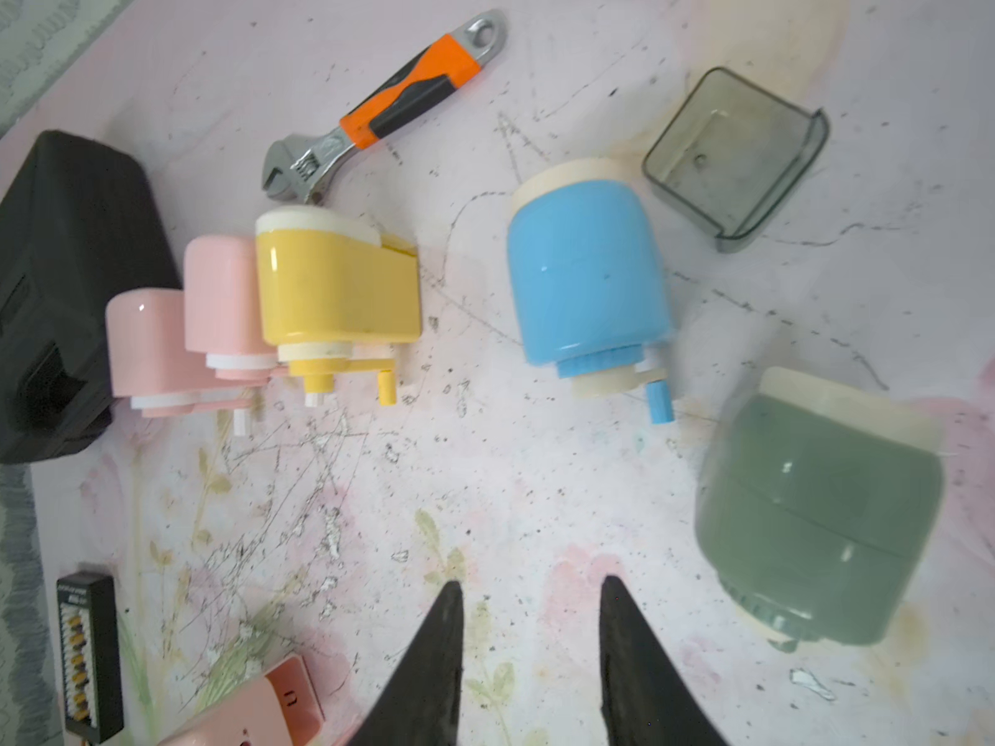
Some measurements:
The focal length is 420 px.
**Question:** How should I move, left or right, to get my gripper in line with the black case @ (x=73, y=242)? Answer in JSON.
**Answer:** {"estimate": "left"}

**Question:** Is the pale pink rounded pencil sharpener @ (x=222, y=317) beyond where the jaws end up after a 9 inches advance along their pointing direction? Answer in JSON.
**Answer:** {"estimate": false}

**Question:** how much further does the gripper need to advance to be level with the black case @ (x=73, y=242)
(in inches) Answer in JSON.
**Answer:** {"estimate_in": 10.1}

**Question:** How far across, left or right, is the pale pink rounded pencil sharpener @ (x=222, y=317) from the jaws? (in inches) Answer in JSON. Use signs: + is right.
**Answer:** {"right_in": -6.6}

